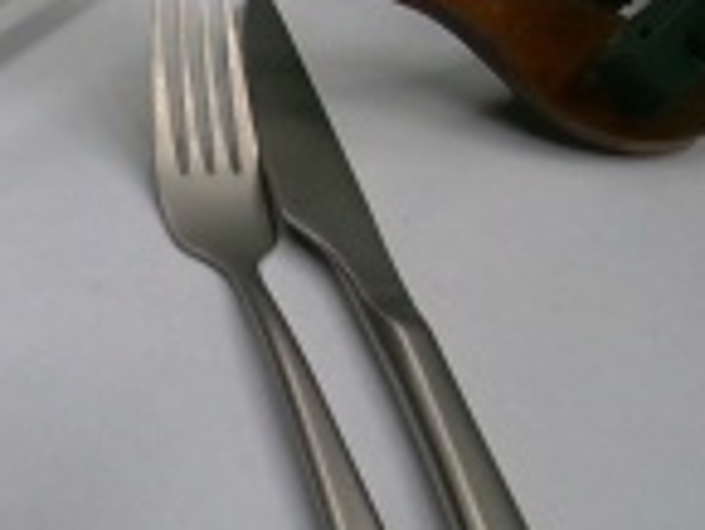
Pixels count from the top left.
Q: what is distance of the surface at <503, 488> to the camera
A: Its depth is about 18.3 centimetres.
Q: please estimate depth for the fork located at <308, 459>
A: 17.8 centimetres from the camera.
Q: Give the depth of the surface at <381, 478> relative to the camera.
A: Depth: 18.2 centimetres.
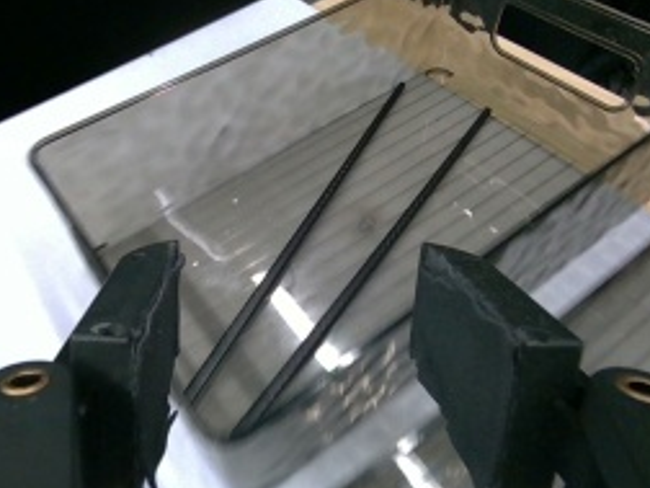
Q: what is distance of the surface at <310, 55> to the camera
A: Its depth is about 30.2 centimetres.
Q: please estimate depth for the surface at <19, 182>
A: 31.6 centimetres from the camera.
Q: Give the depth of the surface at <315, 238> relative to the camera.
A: Depth: 29.0 centimetres.
